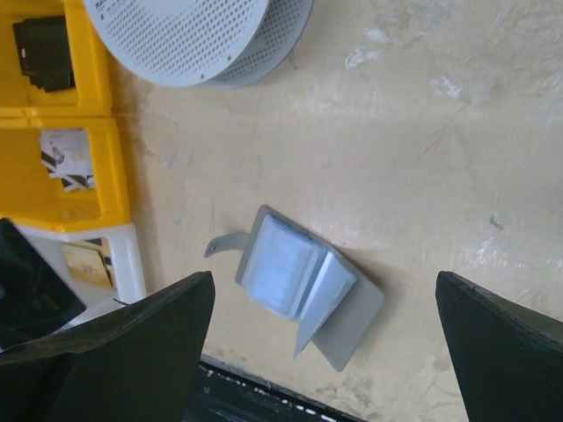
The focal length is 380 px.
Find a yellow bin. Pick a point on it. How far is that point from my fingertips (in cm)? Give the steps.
Where the fingertips would meet: at (323, 284), depth ≈ 14.8 cm
Yellow bin: at (26, 197), depth ≈ 48.7 cm
Ahead = object depth - fingertip depth = 48.7 - 14.8 = 33.9 cm
Right of the fingertips ≈ -38.7 cm
Down from the fingertips ≈ -5.1 cm
Distance = √(ahead² + right² + down²) = √(33.9² + (-38.7)² + (-5.1)²) = 51.7 cm
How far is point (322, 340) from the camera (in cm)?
38.8
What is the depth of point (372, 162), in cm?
33.8
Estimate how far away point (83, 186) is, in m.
0.480
